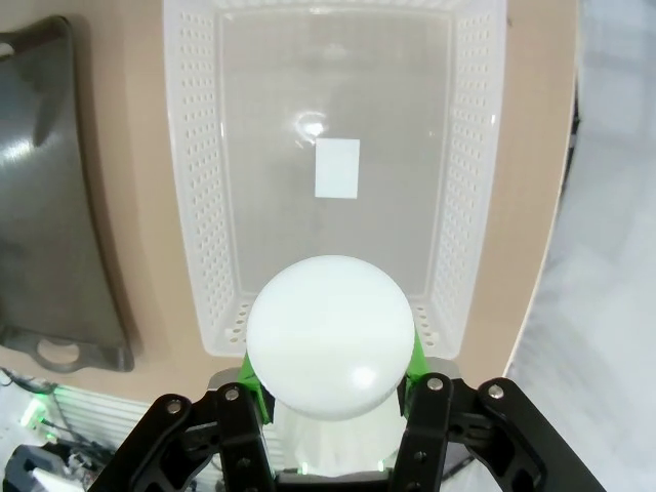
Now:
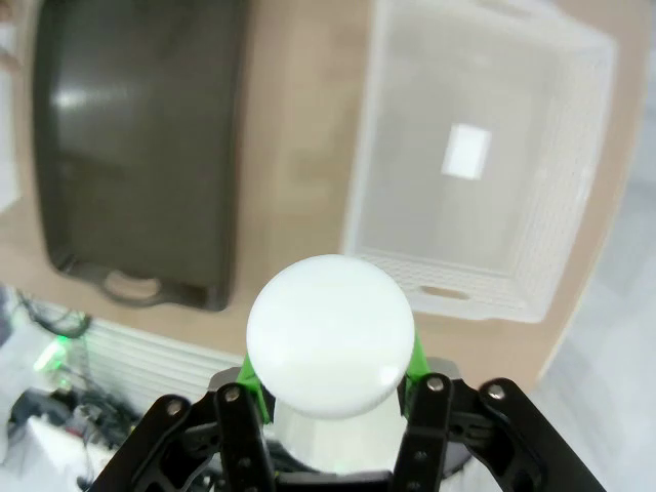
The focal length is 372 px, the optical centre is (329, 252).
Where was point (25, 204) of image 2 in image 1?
out of view
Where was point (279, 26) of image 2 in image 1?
[106, 77]
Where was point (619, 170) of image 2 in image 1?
[556, 147]
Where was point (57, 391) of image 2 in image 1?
[47, 444]
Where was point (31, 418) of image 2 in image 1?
[32, 470]
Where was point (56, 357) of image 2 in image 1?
[38, 413]
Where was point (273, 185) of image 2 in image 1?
[141, 244]
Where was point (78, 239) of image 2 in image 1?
[8, 314]
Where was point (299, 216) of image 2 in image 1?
[175, 272]
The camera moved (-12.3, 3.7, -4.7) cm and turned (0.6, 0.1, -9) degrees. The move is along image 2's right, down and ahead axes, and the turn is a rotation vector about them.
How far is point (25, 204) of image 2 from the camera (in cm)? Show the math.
In image 1: out of view, so can't triangulate
Estimated depth ≈ 41.1 cm
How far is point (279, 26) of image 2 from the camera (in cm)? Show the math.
In image 1: (106, 77)
Lens distortion: too large to triangulate
Estimated depth ≈ 31.0 cm
